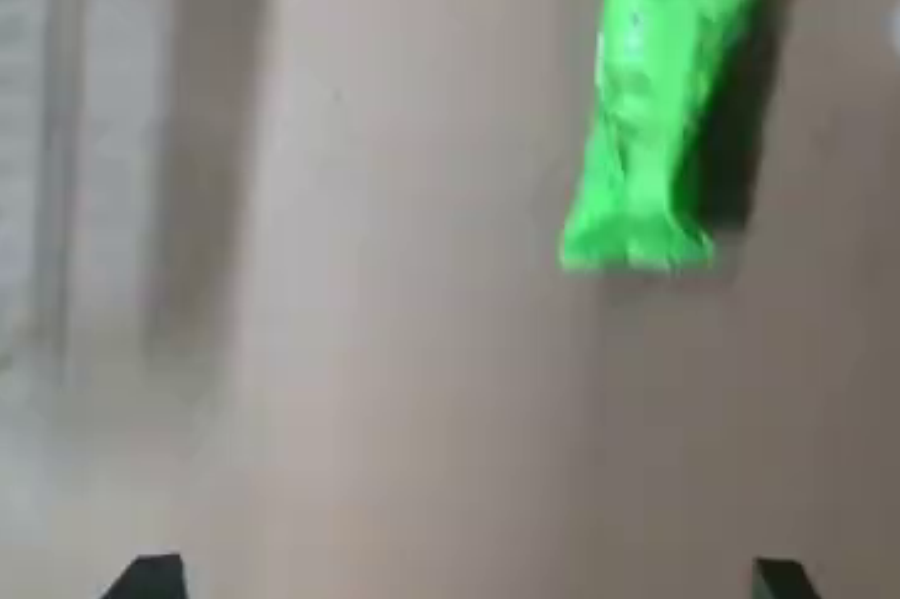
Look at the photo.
To keep the green snack in view, which half of the photo should you cover, the right or left?
left
Does moving the green snack to the image centre require increasing its x-coordinate?
no
